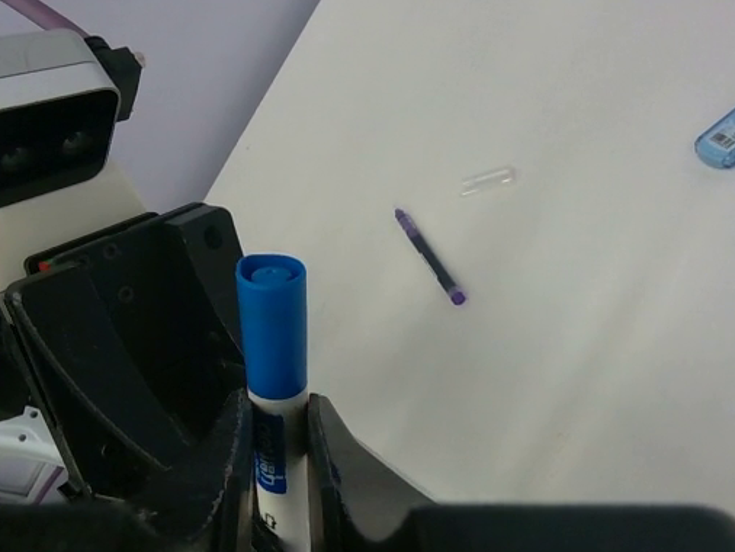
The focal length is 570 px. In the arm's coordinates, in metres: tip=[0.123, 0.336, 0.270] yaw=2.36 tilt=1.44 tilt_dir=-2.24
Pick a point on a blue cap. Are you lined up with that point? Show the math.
Blue cap: pixel (270, 321)
Where the gripper would land if lowered straight down: (592, 540)
Error right in the image ≈ 0.023 m (as if seen from straight overhead; perspective puts the point's pixel left of the landing spot)
Error up in the image ≈ 0.004 m
Image right, in the arm's axes = (cos(yaw), sin(yaw)) = (cos(2.36), sin(2.36)) = (-0.710, 0.704)
Image up, in the arm's axes = (-sin(yaw), cos(yaw)) = (-0.704, -0.710)
Move = error right × image right + error up × image up = 0.023 × (-0.710, 0.704) + 0.004 × (-0.704, -0.710) = (-0.019, 0.013) m
New position = tip + move = (0.123, 0.336) + (-0.019, 0.013) = (0.104, 0.349) m
Length of the move = √((-0.019)² + 0.013²) = 0.023 m
Lined up (within 0.02 m)? 0.023 ≥ 0.02, so no
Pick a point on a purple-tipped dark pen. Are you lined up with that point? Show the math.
Purple-tipped dark pen: pixel (430, 257)
Where the gripper would land if lowered straight down: (592, 540)
Error right in the image ≈ -0.062 m
Error up in the image ≈ 0.222 m
Image right, in the arm's axes = (cos(yaw), sin(yaw)) = (cos(2.36), sin(2.36)) = (-0.710, 0.704)
Image up, in the arm's axes = (-sin(yaw), cos(yaw)) = (-0.704, -0.710)
Move = error right × image right + error up × image up = -0.062 × (-0.710, 0.704) + 0.222 × (-0.704, -0.710) = (-0.112, -0.201) m
New position = tip + move = (0.123, 0.336) + (-0.112, -0.201) = (0.011, 0.135) m
Length of the move = √((-0.112)² + (-0.201)²) = 0.230 m
Lined up (within 0.02 m)? 0.230 ≥ 0.02, so no
